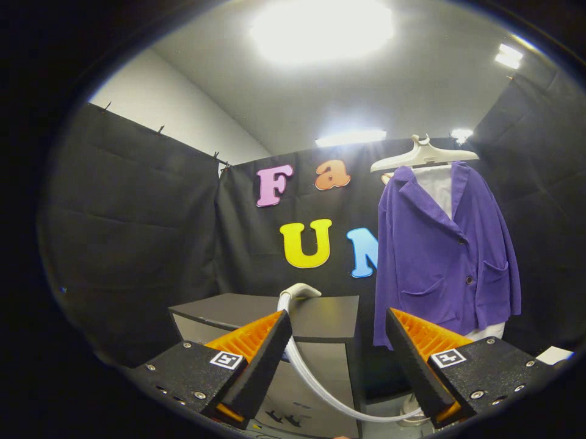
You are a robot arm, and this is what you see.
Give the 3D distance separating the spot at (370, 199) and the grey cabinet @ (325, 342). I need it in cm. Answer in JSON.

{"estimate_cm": 98.3}

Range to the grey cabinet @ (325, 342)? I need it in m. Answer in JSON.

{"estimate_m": 0.307}

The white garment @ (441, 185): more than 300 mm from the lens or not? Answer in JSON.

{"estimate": true}

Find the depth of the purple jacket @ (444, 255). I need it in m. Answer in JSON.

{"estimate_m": 0.402}

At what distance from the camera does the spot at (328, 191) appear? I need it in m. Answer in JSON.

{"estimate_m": 1.234}

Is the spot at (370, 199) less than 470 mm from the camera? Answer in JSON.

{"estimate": false}

